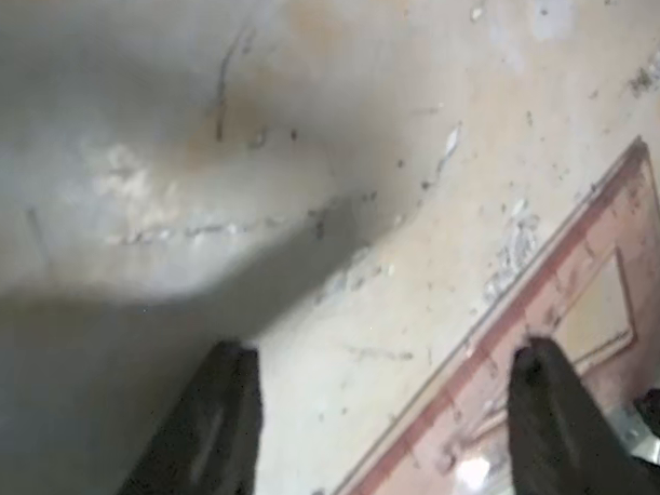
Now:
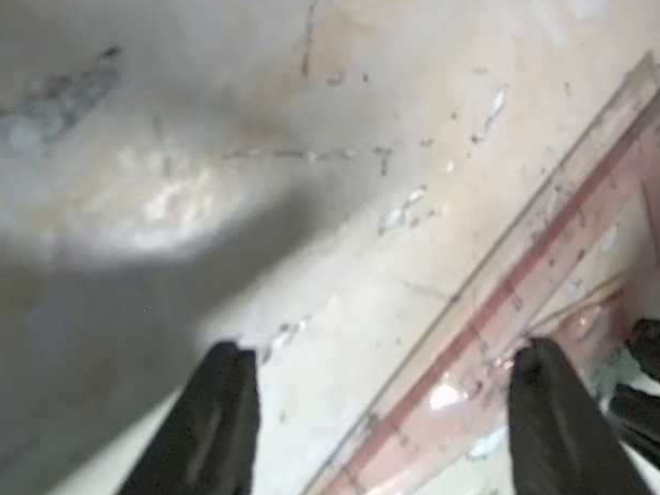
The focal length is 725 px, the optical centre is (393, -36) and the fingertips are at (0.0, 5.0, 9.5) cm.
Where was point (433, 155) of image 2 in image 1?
[377, 209]
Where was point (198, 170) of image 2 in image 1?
[90, 265]
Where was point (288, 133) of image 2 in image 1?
[202, 208]
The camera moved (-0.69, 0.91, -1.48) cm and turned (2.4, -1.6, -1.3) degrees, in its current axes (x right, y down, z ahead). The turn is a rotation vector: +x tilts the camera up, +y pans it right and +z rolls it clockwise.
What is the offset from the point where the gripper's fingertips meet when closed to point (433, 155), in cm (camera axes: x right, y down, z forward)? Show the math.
In image 1: (377, 209)
Lens distortion: small
With the camera's turn undone = (377, 209) rotated by (-2.4, 1.6, 1.3) degrees = (391, 243)
Parallax in y = 243 - 155 = 88 px
Pixels from centre = 243 - (-36) = 279 px
Depth = (focal length * move down - pixels from centre * move ahead) / parallax = (725 * 0.91 - 279 * (-1.48)) / 88 = (659.75 - (-412.92)) / 88 = 1072.67 / 88 = 12.2 cm
Right of the camera: about 0.7 cm
Down from the camera: about 3.0 cm
Offset = (right, down, depth) - fingertips = (0.7, 3.0, 12.2) - (0.0, 5.0, 9.5) = (0.7, -2.0, 2.7) cm
Between the fingers? no
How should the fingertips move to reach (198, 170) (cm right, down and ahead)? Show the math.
In image 1: (90, 265)
Lens distortion: small
With the camera's turn undone = (90, 265) rotated by (-2.4, 1.6, 1.3) degrees = (101, 291)
Parallax in y = 291 - 170 = 121 px
Pixels from centre = 291 - (-36) = 327 px
Depth = (focal length * move down - pixels from centre * move ahead) / parallax = (725 * 0.91 - 327 * (-1.48)) / 121 = (659.75 - (-483.96)) / 121 = 1143.71 / 121 = 9.5 cm
Right of the camera: about -2.5 cm
Down from the camera: about 2.5 cm
Offset = (right, down, depth) - fingertips = (-2.5, 2.5, 9.5) - (0.0, 5.0, 9.5) = (-2.5, -2.5, 0.0) cm
Between the fingers? no
